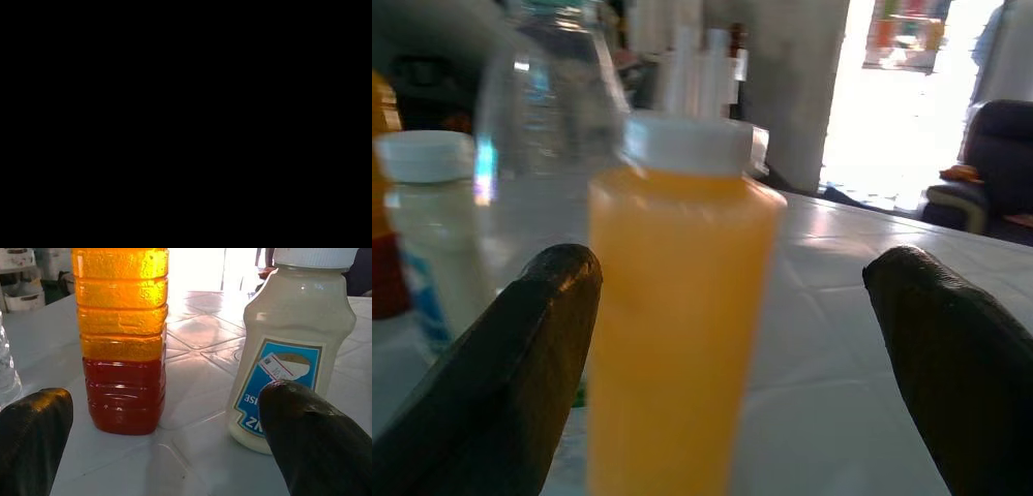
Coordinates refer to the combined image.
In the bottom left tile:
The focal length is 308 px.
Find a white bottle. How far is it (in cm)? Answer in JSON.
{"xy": [292, 341], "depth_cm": 17.0}
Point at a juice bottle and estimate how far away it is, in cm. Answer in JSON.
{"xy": [122, 318], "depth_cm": 18.6}
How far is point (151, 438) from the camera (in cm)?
22.8
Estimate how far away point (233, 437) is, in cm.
22.8
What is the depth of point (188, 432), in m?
0.235
